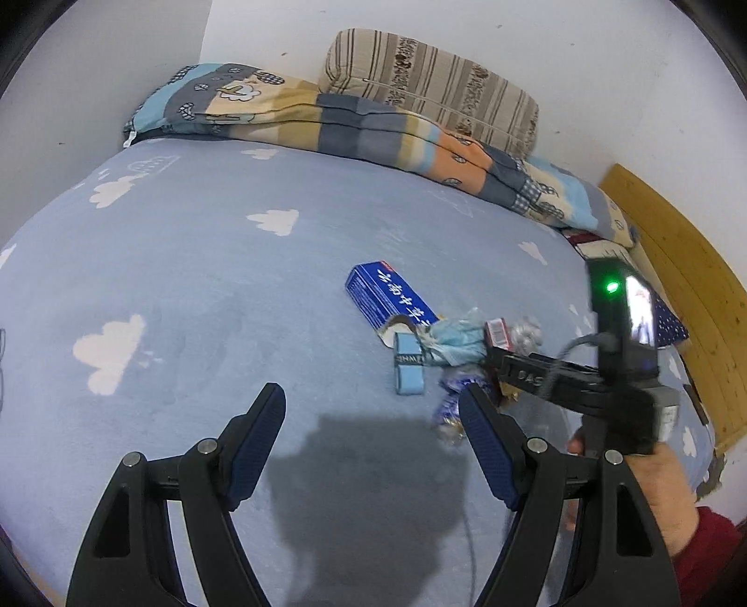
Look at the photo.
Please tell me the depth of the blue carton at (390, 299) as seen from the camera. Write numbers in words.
twelve inches
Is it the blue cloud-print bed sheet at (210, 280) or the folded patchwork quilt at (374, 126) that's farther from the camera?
the folded patchwork quilt
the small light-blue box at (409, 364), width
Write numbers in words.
one inch
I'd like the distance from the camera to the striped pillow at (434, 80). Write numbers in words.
twenty-seven inches
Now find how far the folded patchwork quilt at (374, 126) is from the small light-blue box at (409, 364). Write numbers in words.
twenty-five inches
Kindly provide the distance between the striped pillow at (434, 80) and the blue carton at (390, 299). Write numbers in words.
thirty-four inches
